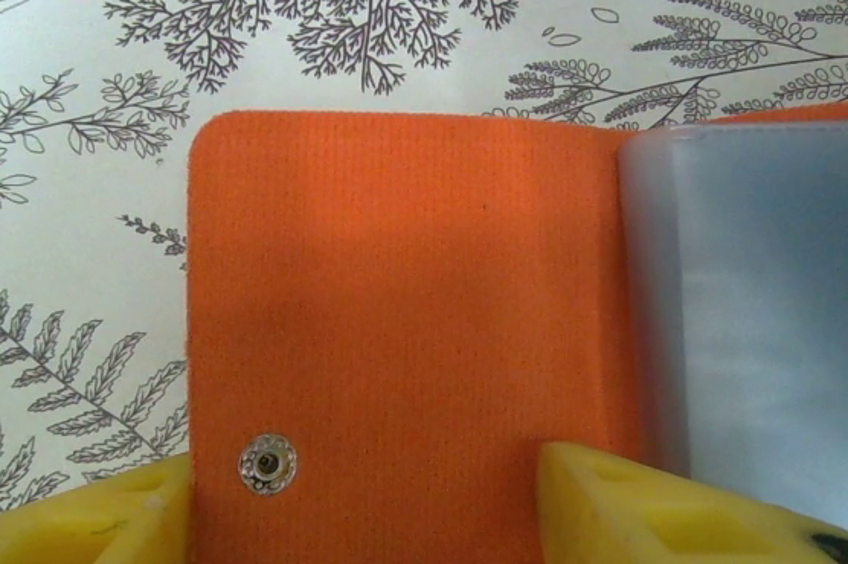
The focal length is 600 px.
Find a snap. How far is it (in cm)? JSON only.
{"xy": [267, 464], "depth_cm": 8.3}
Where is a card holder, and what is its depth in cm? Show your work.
Position in the image: (409, 290)
Endpoints: (189, 368), (636, 368)
Apparent size = 636 - 189 = 447 px
Real size ≈ 6.8 cm
Distance = focal length * real size / apparent size = 600 * 6.8 / 447 = 9.1 cm
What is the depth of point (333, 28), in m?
0.12
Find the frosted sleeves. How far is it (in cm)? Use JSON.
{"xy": [745, 305], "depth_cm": 8.9}
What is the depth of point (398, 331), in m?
0.09
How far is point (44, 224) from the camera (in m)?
0.11
